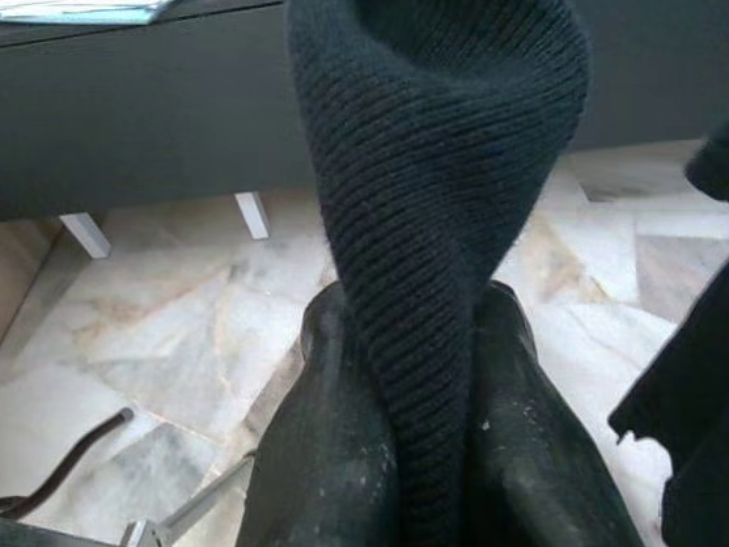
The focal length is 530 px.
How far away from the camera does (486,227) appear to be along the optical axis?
2.61 inches

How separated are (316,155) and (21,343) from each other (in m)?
1.188

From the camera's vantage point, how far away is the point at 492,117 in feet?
0.208

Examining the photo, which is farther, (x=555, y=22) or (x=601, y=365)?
(x=601, y=365)

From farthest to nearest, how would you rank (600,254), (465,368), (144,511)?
1. (600,254)
2. (144,511)
3. (465,368)

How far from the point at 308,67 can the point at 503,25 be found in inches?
1.08

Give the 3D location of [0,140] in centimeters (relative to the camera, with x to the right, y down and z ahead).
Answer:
(-60.4, -22.0, 87.6)

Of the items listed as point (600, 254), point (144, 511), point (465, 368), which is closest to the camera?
point (465, 368)

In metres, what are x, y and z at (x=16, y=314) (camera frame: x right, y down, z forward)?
(-0.721, 0.086, 1.083)

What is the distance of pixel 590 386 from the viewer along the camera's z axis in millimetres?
832

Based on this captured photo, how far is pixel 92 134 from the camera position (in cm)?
86.7

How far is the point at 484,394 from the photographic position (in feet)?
0.199

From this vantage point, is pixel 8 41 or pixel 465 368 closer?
pixel 465 368

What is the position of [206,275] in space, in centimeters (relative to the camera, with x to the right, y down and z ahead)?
(-32.7, 0.5, 108.8)

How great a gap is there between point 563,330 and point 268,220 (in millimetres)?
644

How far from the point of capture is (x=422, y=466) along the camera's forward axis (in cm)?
5.8

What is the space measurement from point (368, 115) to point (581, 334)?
0.923m

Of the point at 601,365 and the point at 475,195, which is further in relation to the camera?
the point at 601,365

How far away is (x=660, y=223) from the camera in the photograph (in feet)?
3.352

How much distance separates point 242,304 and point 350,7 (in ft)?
3.240

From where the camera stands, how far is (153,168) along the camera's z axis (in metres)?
0.916

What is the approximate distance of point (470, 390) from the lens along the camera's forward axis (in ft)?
0.205

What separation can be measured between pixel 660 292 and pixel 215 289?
834 mm
